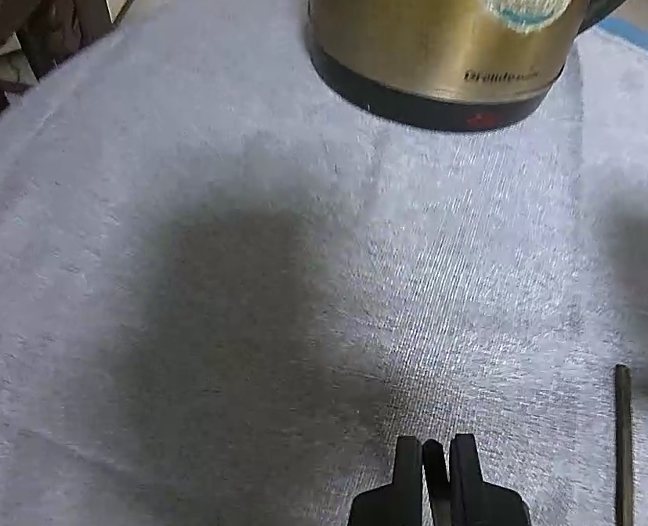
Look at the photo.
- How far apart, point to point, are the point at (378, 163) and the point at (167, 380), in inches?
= 5.5
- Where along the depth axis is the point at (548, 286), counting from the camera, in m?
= 0.202
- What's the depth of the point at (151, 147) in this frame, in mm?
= 239
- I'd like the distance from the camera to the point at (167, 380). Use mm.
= 181
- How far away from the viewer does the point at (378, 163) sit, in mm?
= 232
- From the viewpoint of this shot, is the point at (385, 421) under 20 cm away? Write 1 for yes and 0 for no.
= 1
